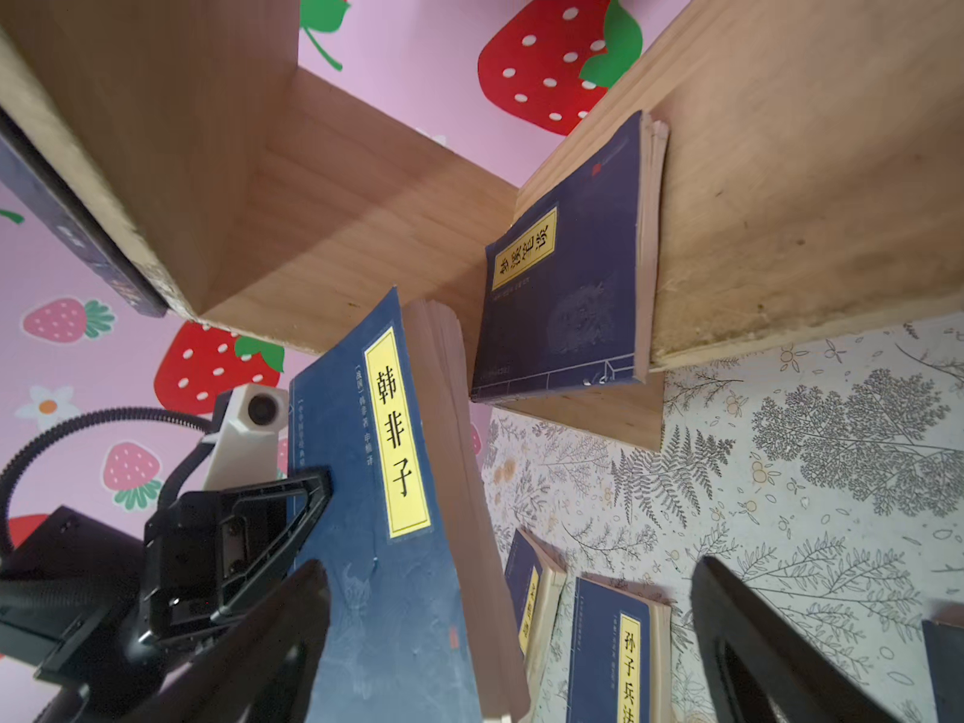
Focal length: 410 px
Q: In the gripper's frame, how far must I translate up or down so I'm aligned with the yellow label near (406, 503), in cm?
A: 4.3 cm down
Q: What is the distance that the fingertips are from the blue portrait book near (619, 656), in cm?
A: 38.4 cm
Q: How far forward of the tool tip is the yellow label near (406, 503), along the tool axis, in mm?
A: 66 mm
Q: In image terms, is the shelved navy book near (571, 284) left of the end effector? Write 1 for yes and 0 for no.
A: 0
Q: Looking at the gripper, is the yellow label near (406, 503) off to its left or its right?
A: left
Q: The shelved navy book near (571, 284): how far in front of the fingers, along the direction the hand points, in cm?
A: 17.2 cm
